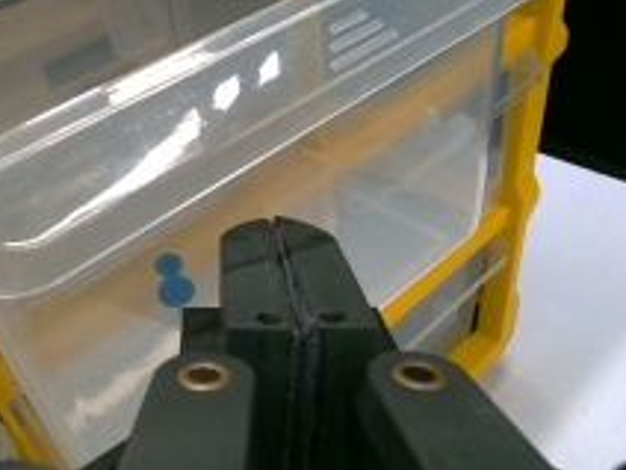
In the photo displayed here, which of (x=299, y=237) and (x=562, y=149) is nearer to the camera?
(x=299, y=237)

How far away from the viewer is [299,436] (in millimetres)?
84

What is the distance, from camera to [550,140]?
1392 mm

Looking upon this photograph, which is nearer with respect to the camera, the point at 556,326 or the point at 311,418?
the point at 311,418

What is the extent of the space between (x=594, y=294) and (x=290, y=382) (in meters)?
0.402

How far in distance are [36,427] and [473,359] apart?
0.274 metres

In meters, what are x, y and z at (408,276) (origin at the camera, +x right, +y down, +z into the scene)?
(0.039, 0.017, 0.279)

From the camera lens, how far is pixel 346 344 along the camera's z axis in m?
0.083

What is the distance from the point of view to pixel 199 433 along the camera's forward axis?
0.063 meters

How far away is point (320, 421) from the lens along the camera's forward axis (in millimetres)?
85

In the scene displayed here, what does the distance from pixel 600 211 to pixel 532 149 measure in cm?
21.5

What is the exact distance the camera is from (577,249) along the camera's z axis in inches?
18.66

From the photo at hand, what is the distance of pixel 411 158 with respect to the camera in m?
0.240

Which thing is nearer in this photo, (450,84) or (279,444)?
(279,444)

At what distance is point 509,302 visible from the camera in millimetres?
370

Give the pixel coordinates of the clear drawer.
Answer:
[199,134]

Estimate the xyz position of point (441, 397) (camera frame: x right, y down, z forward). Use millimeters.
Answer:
(14, 18, 74)

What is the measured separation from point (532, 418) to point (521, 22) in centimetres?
21.6
